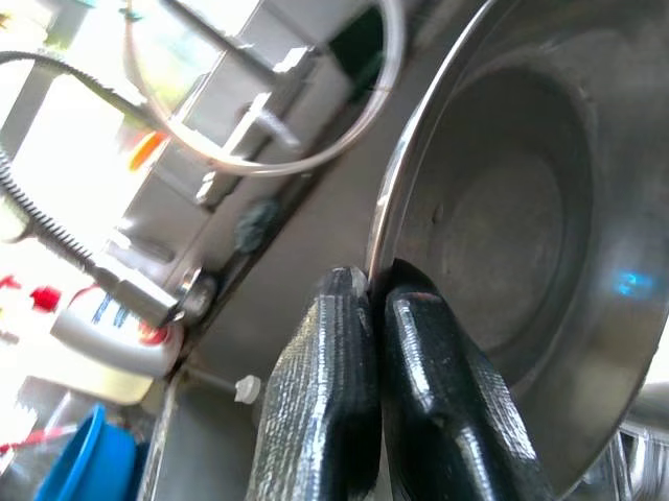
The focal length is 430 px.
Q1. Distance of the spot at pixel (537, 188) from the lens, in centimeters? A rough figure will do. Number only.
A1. 16

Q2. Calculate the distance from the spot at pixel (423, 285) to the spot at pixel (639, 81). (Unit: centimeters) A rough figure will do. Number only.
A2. 14

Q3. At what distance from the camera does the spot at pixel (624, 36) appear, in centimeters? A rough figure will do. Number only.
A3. 14

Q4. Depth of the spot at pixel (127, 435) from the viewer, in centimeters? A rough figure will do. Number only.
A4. 42

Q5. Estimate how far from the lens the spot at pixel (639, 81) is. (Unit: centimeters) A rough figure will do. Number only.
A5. 16

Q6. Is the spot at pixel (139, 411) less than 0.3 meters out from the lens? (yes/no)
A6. no

